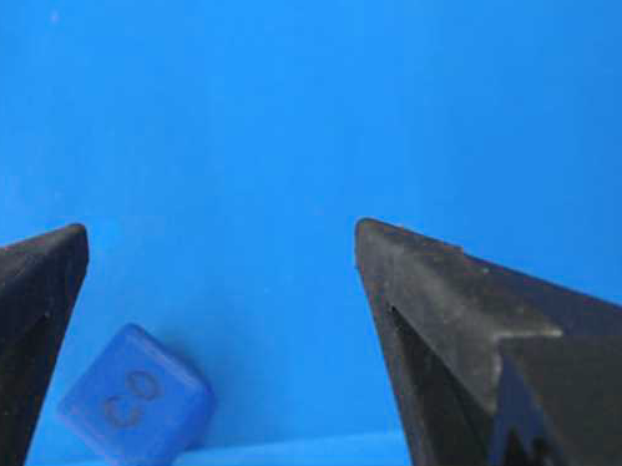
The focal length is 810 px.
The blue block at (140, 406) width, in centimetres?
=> 4.4
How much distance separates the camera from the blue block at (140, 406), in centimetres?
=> 26.6
